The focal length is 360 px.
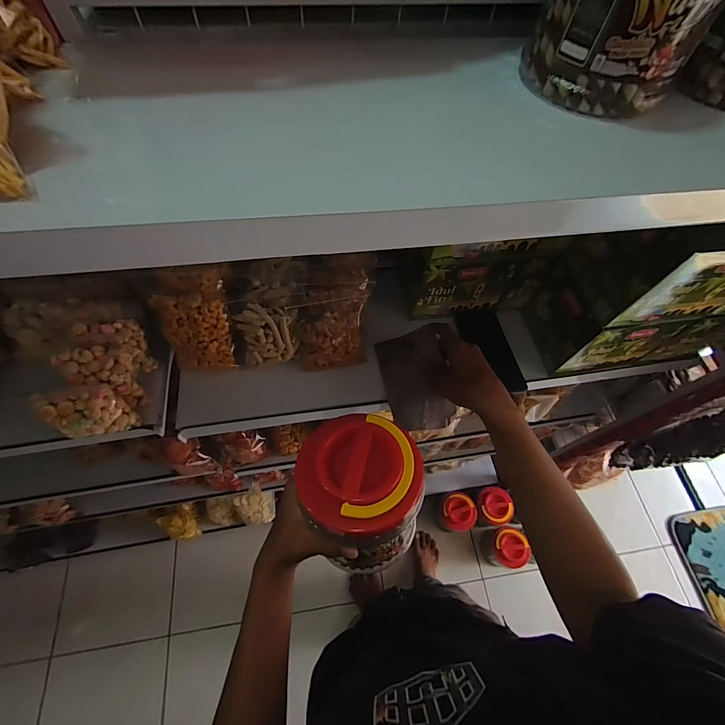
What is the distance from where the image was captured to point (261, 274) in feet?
1.83

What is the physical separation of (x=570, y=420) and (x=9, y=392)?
4.021 feet

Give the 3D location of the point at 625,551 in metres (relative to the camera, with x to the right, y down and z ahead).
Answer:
(1.238, 0.888, 1.687)

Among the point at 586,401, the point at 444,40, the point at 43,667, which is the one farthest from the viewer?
the point at 43,667

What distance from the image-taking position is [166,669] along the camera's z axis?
4.348 feet

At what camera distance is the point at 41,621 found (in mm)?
1396

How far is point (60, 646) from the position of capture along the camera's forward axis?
1.40m

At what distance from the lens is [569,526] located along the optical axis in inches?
16.60

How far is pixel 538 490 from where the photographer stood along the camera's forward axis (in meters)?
0.44

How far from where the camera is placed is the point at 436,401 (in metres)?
0.55

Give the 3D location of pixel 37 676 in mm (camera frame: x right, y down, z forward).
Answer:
(-1272, 1228, 1402)

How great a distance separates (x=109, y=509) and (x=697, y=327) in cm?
143.1

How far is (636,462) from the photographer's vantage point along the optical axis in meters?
0.87

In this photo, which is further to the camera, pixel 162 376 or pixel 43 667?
pixel 43 667

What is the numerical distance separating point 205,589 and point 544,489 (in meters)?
1.57

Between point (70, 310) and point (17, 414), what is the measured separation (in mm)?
226

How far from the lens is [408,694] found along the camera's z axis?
1.049ft

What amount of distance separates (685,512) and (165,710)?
2.33 meters

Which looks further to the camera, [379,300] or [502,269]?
[379,300]

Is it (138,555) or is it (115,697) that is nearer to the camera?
(115,697)

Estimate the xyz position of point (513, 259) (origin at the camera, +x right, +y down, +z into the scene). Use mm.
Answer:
(229, -156, 543)

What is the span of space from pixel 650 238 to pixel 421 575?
1402mm

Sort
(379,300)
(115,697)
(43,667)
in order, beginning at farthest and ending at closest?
(43,667) → (115,697) → (379,300)
